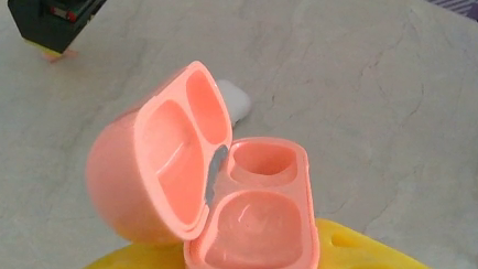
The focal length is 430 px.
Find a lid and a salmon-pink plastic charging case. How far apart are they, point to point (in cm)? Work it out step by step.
Lid: pixel (160, 206), depth: about 5.8 cm
Salmon-pink plastic charging case: pixel (250, 248), depth: about 6.7 cm
Difference in the image plane: about 1.5 cm
Depth difference = 6.7 - 5.8 = 0.9 cm
Straight-line distance = sqrt(difference in the image plane^2 + depth difference^2) = sqrt(1.5^2 + 0.9^2) = 1.7 cm
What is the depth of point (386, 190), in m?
0.37
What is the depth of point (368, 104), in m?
0.44
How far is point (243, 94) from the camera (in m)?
0.40
